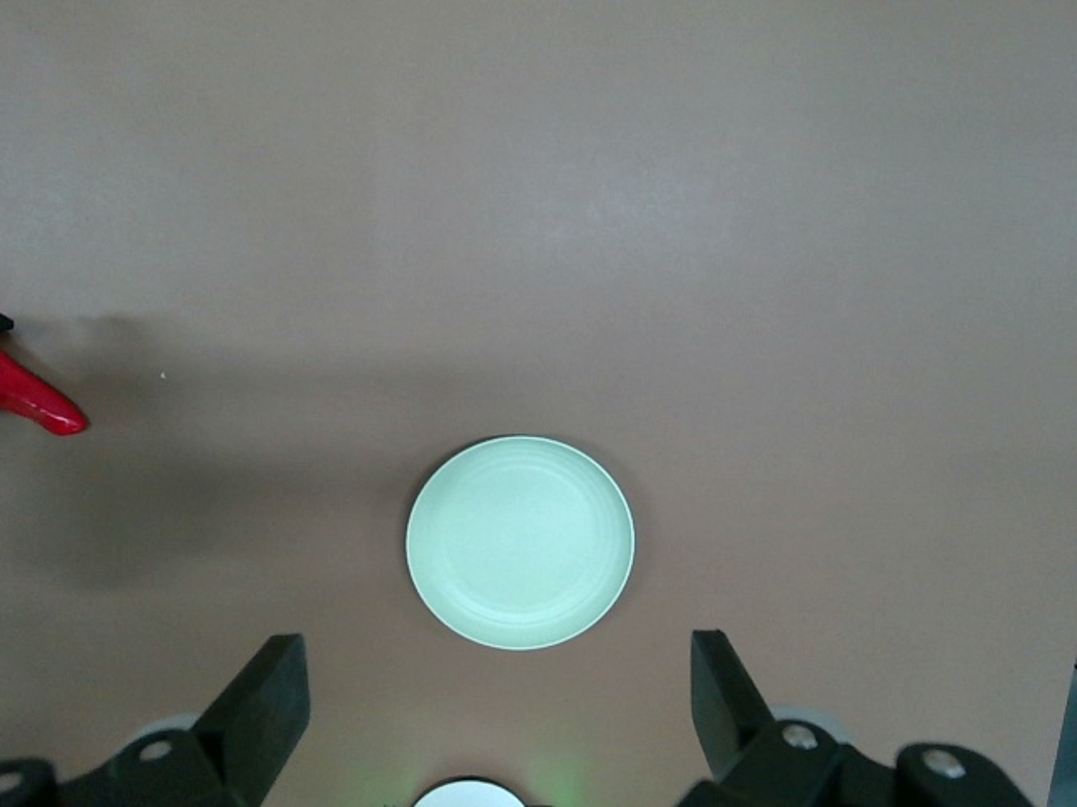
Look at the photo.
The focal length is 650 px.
Question: Do you see a green plate anywhere? Return a boolean.
Answer: true

